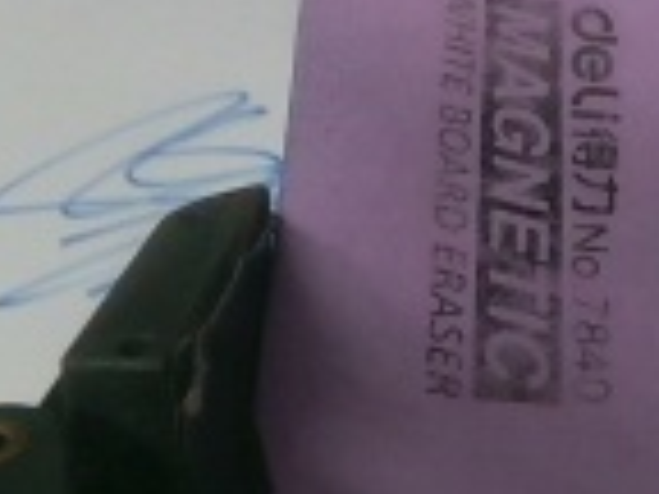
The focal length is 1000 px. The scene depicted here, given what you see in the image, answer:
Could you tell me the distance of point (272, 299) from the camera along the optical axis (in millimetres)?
93

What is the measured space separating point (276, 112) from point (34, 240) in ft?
0.250

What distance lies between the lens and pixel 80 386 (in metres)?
0.071

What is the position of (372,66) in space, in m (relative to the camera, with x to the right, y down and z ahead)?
(0.005, -0.018, 0.099)

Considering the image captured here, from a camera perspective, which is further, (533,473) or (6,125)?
(6,125)

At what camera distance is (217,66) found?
0.301 metres

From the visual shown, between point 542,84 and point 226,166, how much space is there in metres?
0.186

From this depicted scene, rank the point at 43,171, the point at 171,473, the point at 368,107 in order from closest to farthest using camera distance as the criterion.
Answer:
the point at 171,473 → the point at 368,107 → the point at 43,171

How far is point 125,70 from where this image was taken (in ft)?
1.030

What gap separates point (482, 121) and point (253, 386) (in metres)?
0.033

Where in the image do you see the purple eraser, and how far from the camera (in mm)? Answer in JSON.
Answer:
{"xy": [523, 285], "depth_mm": 91}

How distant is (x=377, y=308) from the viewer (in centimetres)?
9.1

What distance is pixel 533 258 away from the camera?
0.300ft

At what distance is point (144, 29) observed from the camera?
322 mm

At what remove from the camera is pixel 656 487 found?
0.084 m

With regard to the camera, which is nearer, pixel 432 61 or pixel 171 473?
pixel 171 473

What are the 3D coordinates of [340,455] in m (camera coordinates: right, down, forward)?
(0.001, 0.018, 0.088)
